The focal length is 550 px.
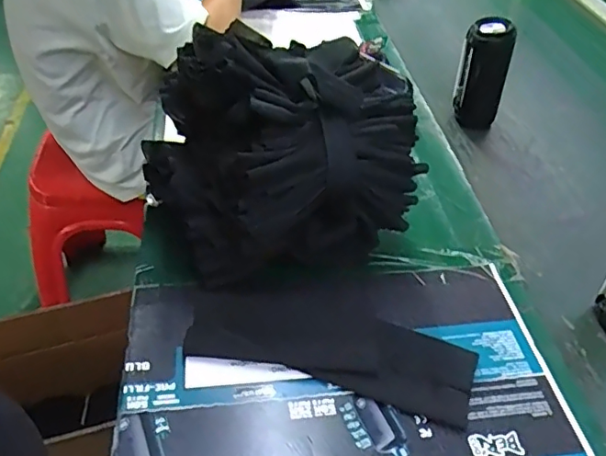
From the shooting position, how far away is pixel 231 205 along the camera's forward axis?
1.576 feet

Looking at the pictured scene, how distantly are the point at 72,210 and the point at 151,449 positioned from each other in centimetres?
72.5

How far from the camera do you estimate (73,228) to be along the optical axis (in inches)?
42.14

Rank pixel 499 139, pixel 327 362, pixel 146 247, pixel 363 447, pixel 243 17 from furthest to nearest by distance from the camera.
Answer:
1. pixel 243 17
2. pixel 499 139
3. pixel 146 247
4. pixel 327 362
5. pixel 363 447

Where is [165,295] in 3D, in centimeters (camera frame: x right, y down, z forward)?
(-13.4, 6.6, 53.7)

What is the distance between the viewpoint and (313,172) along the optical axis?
459mm

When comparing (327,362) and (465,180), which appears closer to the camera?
(327,362)

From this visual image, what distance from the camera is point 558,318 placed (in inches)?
21.65

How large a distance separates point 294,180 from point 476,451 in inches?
10.38

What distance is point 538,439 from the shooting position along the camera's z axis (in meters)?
0.450

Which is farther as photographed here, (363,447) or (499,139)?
(499,139)

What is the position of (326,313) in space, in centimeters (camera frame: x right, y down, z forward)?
(2.2, 8.0, 51.9)

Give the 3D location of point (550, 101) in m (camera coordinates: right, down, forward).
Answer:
(0.377, -0.192, 0.838)

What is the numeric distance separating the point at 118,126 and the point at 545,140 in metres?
0.717

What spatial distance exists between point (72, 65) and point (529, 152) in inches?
27.19

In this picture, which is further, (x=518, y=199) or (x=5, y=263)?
(x=5, y=263)

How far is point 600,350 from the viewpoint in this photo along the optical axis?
529 mm

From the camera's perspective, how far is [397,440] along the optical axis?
44.4 cm

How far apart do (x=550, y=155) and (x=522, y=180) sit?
79 millimetres

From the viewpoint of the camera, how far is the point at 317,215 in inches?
19.62

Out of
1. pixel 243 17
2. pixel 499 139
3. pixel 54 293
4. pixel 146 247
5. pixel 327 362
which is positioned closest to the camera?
pixel 327 362

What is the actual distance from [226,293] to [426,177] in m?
0.303

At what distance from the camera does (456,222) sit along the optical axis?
627 mm
